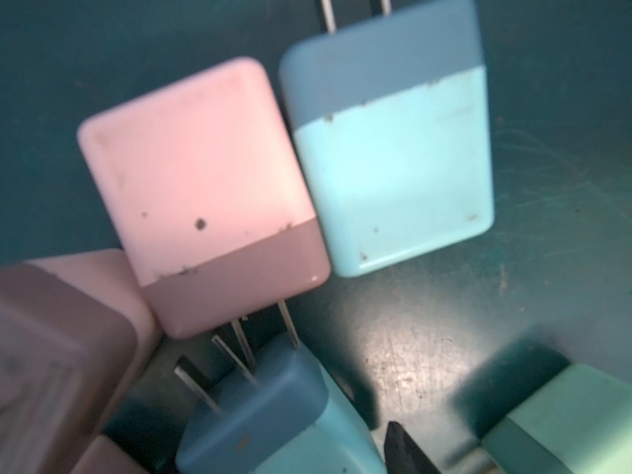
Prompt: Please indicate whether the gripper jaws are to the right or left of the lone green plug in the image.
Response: left

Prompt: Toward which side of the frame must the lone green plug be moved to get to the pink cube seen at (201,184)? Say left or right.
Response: left

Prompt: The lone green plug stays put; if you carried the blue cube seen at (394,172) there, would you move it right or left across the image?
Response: right

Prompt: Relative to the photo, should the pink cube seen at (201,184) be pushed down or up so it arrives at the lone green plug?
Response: down

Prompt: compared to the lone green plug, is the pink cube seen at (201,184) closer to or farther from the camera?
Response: closer

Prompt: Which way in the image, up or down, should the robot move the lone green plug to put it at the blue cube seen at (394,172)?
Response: up

